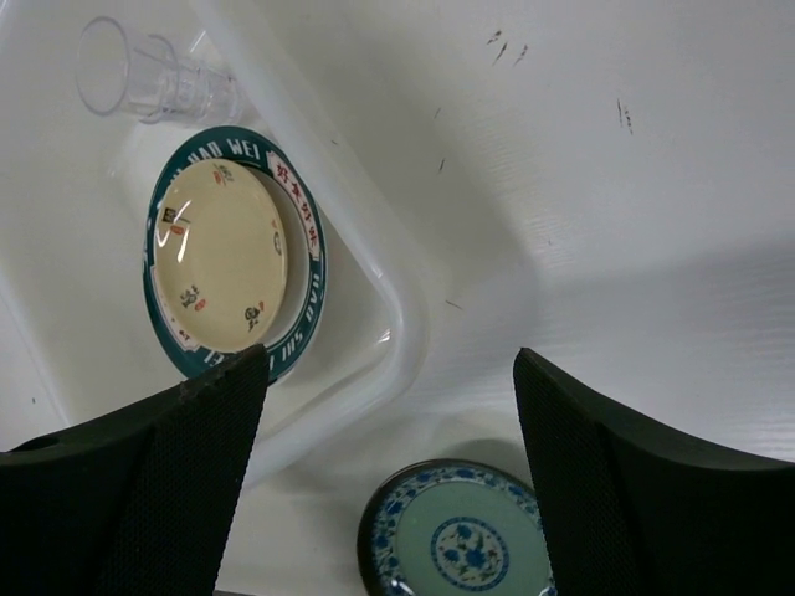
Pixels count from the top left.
Distance, please: fingertips to the plate at pixel column 241, row 145. (Unit: centimeters)
27.4
